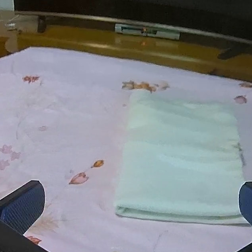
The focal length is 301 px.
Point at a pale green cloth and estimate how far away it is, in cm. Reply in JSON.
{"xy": [178, 159], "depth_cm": 41.7}
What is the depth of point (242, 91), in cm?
68.6
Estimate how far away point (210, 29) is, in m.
1.119
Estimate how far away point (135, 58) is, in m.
1.110
